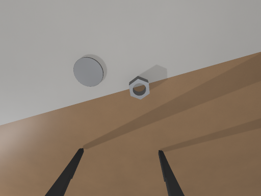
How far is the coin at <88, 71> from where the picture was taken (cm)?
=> 10.4cm
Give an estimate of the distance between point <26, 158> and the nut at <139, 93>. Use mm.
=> 168mm
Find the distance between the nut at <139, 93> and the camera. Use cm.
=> 10.9cm
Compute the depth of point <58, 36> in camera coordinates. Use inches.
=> 3.7in
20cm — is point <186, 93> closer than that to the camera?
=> yep
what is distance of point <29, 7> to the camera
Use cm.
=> 8.7cm
